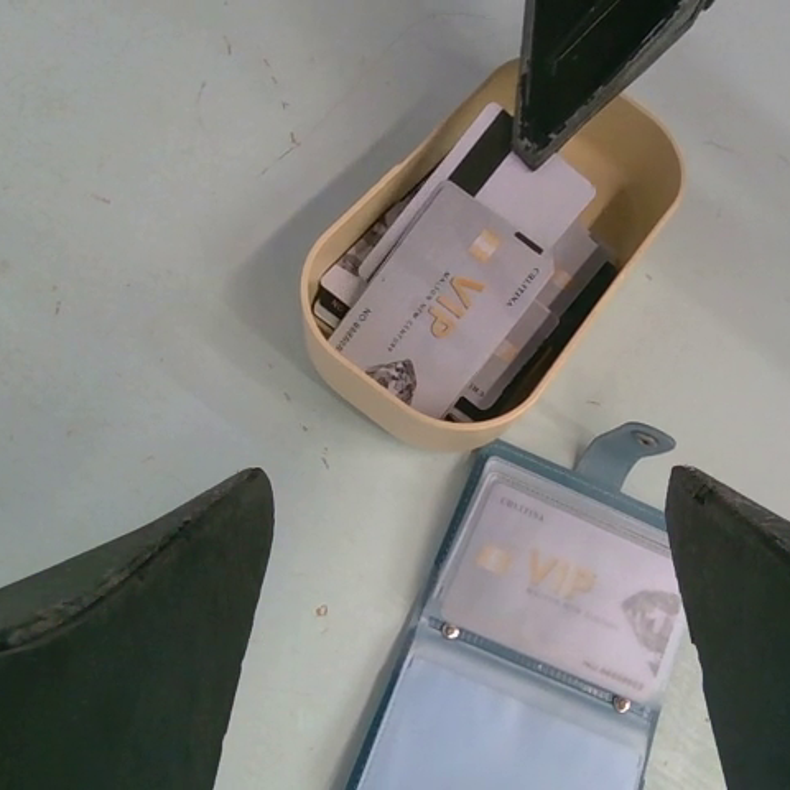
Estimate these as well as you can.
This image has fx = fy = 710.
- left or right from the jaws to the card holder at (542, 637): right
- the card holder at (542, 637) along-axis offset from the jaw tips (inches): 0.7
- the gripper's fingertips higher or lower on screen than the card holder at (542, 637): higher
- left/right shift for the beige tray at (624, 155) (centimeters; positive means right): 7.4
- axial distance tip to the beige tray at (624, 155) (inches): 8.9
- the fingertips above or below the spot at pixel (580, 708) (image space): above
